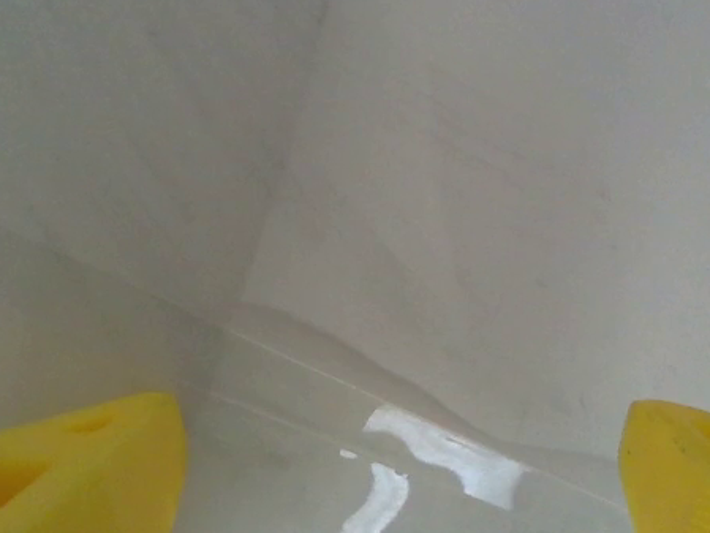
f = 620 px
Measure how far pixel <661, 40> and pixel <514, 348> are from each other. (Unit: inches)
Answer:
3 inches.
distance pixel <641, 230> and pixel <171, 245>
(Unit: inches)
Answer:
4 inches.
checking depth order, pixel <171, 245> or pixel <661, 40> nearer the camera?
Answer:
Pixel <171, 245>.
